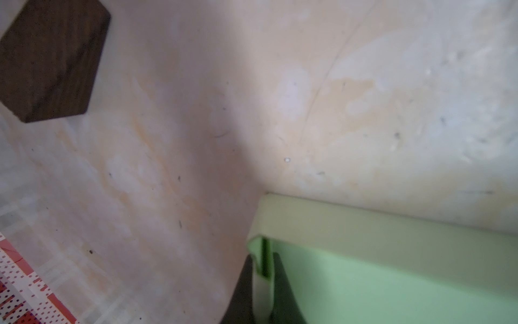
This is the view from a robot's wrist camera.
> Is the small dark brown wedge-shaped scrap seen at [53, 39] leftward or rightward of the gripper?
left
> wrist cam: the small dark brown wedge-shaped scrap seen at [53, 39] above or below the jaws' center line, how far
up: 3.8 inches
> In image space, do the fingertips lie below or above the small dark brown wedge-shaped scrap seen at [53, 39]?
below
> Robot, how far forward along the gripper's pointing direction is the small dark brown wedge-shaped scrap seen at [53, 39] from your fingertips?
1.3 inches
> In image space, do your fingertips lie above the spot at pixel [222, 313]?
yes
